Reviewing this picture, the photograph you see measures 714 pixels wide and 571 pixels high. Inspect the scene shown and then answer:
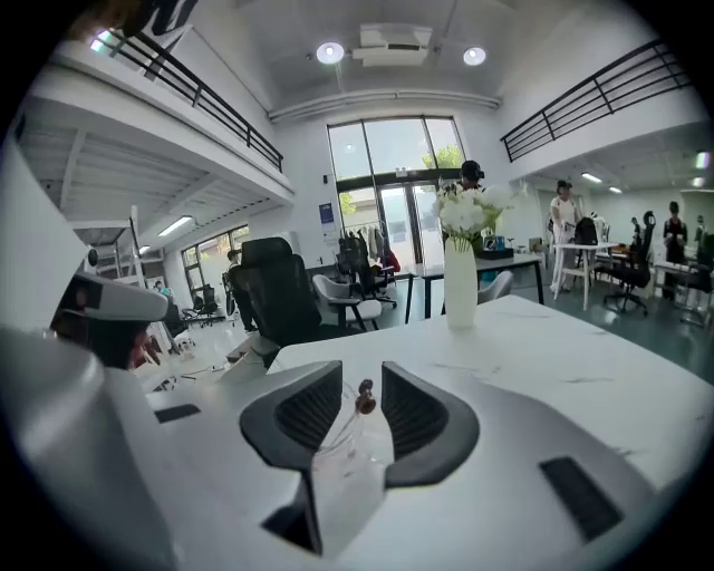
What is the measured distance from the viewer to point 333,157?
350.5cm

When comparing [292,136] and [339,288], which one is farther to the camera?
[292,136]

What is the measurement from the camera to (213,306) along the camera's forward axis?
154.14 inches

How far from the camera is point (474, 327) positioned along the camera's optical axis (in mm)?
352

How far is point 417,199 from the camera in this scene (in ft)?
12.043

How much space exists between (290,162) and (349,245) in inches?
120.11

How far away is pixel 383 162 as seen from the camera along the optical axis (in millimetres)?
3502

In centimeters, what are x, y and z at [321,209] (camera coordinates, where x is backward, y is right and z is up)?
(-358.6, -89.9, 167.0)

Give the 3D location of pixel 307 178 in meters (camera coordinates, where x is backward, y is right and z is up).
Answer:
(-3.454, -1.259, 2.413)

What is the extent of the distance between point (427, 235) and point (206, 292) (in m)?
6.223

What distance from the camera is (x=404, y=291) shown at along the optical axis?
10.509ft

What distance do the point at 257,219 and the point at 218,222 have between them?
53.32 inches

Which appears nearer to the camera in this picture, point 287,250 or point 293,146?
point 287,250

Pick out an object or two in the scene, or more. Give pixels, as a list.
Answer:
- cup (344, 445)

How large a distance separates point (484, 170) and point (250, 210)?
5.841m

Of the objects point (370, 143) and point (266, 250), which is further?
point (370, 143)

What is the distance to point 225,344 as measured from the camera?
8.394 ft

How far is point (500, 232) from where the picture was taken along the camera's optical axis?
3.343 meters
